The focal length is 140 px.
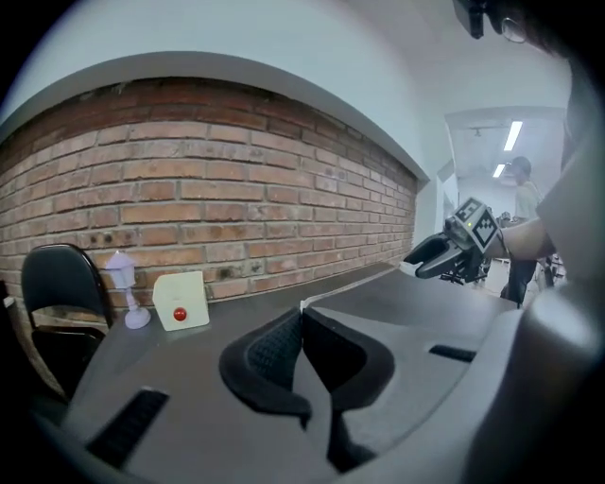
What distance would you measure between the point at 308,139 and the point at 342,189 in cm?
25.1

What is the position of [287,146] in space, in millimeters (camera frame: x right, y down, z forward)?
(-44, -319, 436)

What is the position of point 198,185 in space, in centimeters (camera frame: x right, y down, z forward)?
(-27.5, -14.5, 32.4)

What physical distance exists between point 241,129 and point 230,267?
425 millimetres

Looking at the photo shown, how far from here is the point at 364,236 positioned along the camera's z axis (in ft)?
2.357

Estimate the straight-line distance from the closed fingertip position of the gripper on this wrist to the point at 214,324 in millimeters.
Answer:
325

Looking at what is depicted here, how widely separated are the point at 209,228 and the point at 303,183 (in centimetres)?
34.1

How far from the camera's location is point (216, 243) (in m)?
0.369

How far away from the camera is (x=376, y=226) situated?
0.772m

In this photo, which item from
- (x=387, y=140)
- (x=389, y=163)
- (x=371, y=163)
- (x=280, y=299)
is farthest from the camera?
(x=389, y=163)

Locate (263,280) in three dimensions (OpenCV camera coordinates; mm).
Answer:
(-126, 138, 458)

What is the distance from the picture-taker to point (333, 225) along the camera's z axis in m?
0.588

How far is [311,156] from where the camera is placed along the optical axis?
48.9 cm

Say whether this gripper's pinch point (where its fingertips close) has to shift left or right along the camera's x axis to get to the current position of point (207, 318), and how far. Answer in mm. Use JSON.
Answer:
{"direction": "left", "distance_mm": 238}

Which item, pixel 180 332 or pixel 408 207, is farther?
pixel 408 207

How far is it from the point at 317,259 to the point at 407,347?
414 mm

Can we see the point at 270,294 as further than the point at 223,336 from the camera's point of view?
Yes

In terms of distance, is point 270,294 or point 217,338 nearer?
point 217,338

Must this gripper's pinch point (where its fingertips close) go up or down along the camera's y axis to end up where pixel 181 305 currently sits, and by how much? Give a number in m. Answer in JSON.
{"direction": "down", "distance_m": 0.095}

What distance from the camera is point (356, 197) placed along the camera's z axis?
647 millimetres

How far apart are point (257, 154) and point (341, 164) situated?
0.365 meters

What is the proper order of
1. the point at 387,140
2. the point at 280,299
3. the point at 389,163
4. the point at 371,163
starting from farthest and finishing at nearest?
the point at 389,163 → the point at 371,163 → the point at 387,140 → the point at 280,299

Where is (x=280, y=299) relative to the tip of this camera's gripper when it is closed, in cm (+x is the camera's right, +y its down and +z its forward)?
(-7.4, 13.8, 32.2)

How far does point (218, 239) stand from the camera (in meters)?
0.372

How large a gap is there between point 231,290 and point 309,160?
52.4 centimetres

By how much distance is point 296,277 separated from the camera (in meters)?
0.526

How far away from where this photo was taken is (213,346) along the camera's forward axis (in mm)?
226
